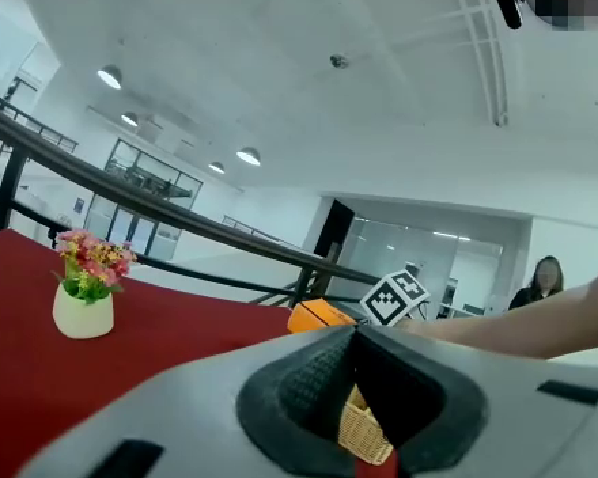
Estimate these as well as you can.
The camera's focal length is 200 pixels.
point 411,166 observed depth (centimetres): 258.0
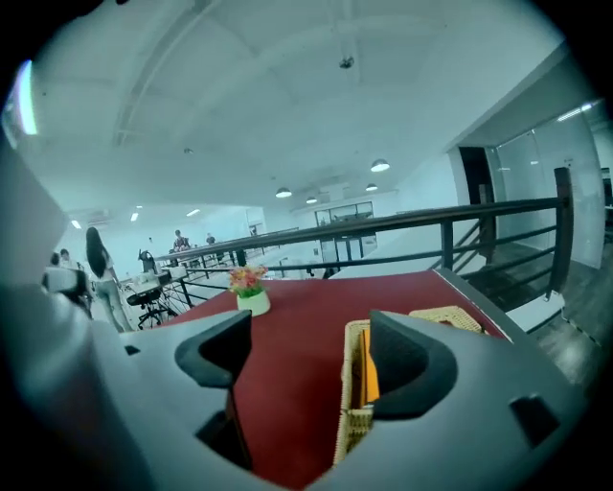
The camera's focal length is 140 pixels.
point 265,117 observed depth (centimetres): 267.8
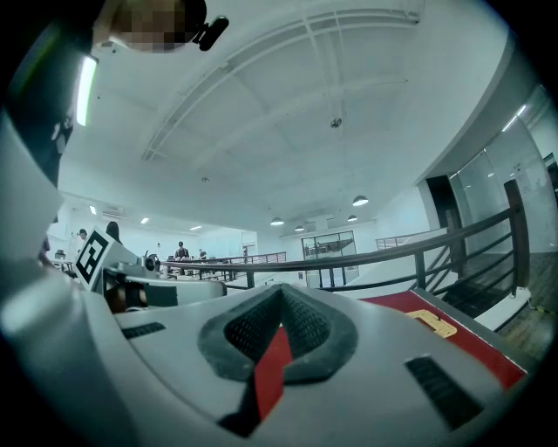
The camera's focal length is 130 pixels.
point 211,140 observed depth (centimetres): 264.0
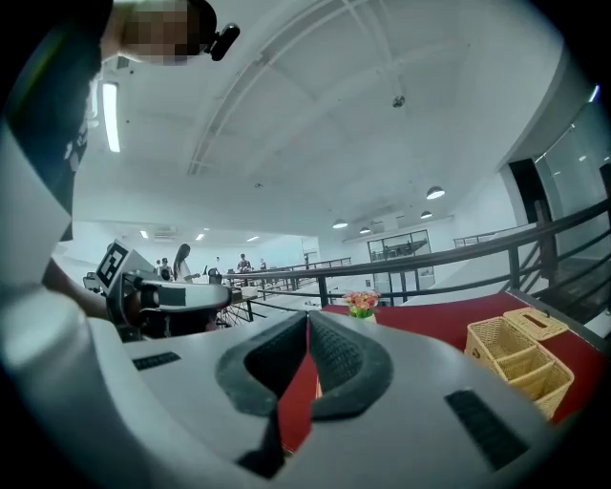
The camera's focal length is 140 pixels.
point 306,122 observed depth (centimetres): 236.1
